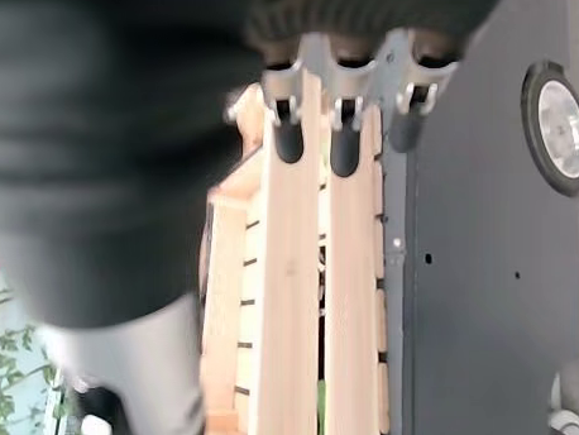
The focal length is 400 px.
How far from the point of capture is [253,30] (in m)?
0.066

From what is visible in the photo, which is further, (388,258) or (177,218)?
(388,258)

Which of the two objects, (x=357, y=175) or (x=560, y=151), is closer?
(x=357, y=175)

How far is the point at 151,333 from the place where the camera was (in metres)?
0.071

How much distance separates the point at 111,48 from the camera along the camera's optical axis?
1.94 inches

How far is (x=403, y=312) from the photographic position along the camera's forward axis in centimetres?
32.5

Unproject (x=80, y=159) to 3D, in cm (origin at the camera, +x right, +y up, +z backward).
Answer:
(-2.8, 0.8, -5.5)

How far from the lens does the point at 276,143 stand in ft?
0.582

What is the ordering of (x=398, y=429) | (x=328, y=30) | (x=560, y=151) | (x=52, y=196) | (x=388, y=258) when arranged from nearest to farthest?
1. (x=52, y=196)
2. (x=328, y=30)
3. (x=398, y=429)
4. (x=388, y=258)
5. (x=560, y=151)

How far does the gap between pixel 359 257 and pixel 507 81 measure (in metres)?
0.295

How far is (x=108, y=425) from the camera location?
0.256 feet

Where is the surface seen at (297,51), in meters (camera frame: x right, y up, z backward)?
(0.003, 0.052, -0.132)

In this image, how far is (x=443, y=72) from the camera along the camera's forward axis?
12.0 centimetres

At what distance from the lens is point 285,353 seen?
284 millimetres

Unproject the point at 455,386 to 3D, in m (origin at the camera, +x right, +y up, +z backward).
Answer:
(0.145, -0.148, -0.338)

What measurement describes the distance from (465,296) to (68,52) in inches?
15.05

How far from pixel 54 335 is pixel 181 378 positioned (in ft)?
0.085

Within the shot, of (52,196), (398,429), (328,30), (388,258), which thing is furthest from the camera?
(388,258)

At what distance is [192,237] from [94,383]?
1.39 inches

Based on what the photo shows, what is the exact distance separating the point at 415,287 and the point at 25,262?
0.316 m

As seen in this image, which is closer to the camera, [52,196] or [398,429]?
[52,196]

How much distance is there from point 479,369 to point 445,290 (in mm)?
84

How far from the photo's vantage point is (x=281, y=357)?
0.923 feet
